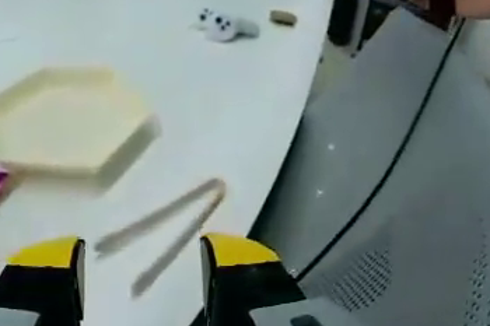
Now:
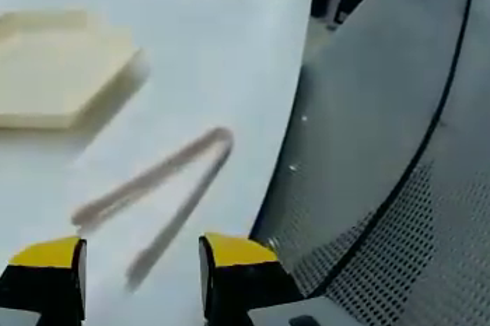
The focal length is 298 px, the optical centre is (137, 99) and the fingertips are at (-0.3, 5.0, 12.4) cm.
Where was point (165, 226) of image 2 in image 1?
[165, 251]
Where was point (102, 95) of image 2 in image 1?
[122, 150]
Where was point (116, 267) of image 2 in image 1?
[123, 286]
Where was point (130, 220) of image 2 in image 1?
[138, 248]
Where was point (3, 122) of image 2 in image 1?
[40, 168]
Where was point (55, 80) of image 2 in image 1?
[83, 133]
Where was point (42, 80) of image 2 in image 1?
[73, 133]
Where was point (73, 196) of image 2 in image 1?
[95, 230]
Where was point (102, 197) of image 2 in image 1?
[119, 230]
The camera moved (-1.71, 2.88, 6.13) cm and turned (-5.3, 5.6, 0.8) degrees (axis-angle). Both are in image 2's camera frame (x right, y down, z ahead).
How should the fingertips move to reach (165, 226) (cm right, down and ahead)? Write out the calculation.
Match in image 1: (165, 251)
Lens distortion: too large to triangulate
Depth by eye ~ 18.1 cm
Right of the camera ~ 1.8 cm
Down from the camera ~ 8.2 cm
From the fingertips = (right, down, depth) - fingertips = (1.8, 8.2, 18.1) - (-0.3, 5.0, 12.4) = (2.1, 3.2, 5.7) cm
Between the fingers? no
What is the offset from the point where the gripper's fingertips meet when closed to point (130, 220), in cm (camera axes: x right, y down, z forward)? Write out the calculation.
Match in image 1: (138, 248)
Lens distortion: noticeable, but triangulation still works here
Without the rotation = (138, 248) rotated by (5.3, -5.6, -0.8) degrees = (111, 216)
Disparity in x = 111 - 130 = -19 px
Pixels from centre = 111 - 137 = -26 px
Depth = (focal length * move right - pixels from centre * move ahead) / disparity = (298 * (-1.71) - (-26) * 6.13) / (-19) = (-509.58 - (-159.38)) / (-19) = -350.2 / (-19) = 18.4 cm
Right of the camera ~ -0.4 cm
Down from the camera ~ 8.0 cm
From the fingertips = (right, down, depth) - fingertips = (-0.4, 8.0, 18.4) - (-0.3, 5.0, 12.4) = (-0.1, 3.0, 6.0) cm
Between the fingers? no
